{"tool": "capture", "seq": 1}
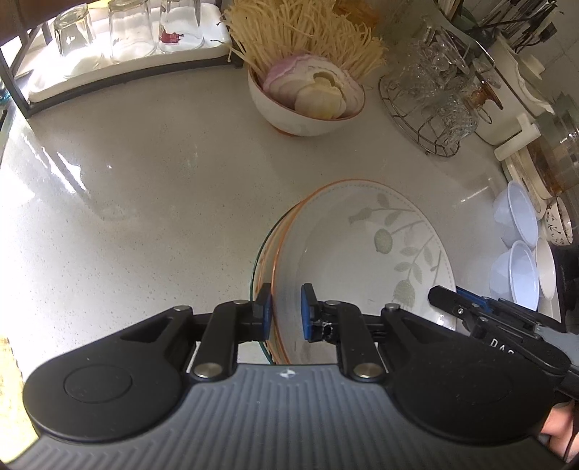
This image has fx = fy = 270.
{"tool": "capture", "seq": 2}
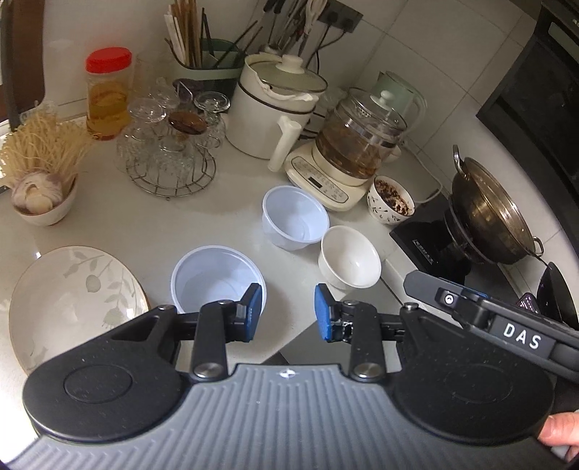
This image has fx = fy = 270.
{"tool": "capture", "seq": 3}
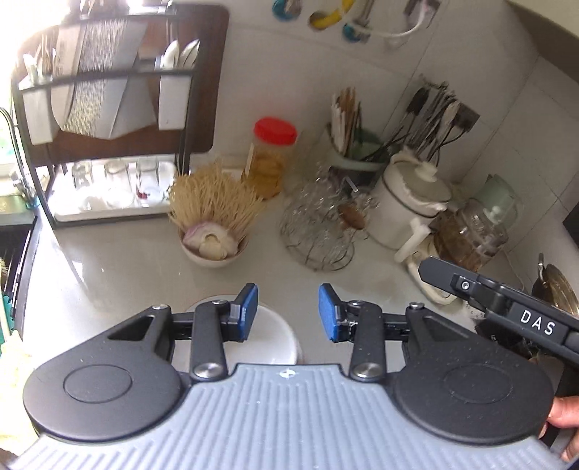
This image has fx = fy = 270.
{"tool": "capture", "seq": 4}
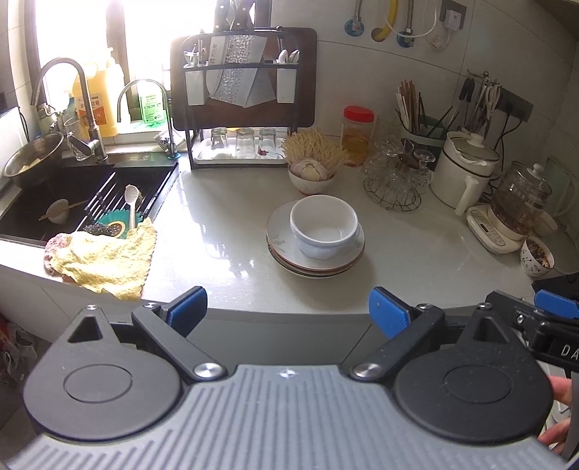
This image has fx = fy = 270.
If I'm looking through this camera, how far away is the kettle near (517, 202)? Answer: About 51.2 centimetres.
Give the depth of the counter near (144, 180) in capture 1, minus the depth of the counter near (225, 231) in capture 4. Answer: -34.2 centimetres.
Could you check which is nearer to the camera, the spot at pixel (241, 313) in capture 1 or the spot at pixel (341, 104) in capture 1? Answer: The spot at pixel (241, 313) in capture 1.
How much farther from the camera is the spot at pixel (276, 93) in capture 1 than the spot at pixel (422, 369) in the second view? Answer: 14.4 centimetres.
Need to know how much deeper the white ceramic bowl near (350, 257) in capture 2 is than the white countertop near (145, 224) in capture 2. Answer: About 12.2 centimetres.
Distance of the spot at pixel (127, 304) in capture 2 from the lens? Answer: About 26.6 centimetres.
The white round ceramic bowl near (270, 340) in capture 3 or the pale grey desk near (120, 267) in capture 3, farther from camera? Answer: The pale grey desk.
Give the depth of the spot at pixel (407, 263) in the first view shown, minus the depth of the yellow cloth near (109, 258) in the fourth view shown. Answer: -24.5 centimetres.
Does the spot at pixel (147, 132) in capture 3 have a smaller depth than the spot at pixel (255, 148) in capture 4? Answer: Yes.
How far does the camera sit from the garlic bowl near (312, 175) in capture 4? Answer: About 60.0 centimetres.
